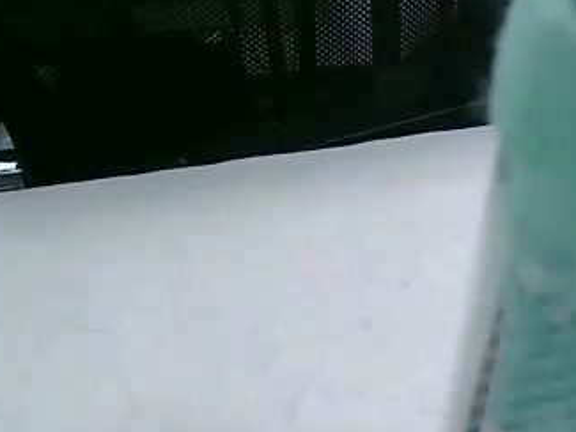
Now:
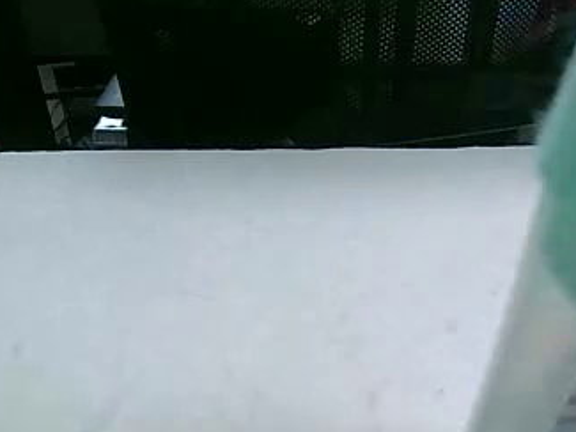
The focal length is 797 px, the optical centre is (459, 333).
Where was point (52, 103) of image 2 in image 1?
out of view
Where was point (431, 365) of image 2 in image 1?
[356, 369]
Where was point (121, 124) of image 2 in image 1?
[15, 167]
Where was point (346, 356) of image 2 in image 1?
[266, 371]
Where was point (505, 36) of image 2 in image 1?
[406, 32]
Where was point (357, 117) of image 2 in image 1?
[265, 130]
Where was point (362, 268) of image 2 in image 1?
[277, 279]
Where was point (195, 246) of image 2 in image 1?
[98, 277]
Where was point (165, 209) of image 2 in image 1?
[63, 243]
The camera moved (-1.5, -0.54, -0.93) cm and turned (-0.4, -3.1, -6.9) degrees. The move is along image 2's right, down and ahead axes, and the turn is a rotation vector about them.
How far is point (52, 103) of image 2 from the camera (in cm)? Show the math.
Match in image 1: out of view, so can't triangulate
Depth ≈ 160.3 cm
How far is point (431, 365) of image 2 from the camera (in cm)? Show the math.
Match in image 1: (356, 369)
Lens distortion: small
With the camera's turn undone = (356, 369) rotated by (0.4, 3.1, 6.9) degrees = (396, 353)
Disparity in x = 396 − 431 = -35 px
Pixels from centre = 396 − 459 = -63 px
Depth = (focal length × move right − pixels from centre × move ahead) / disparity = (797 × (-1.5) − (-63) × (-0.93)) / (-35) = (-1195.5 − 58.59) / (-35) = -1254.09 / (-35) = 35.8 cm
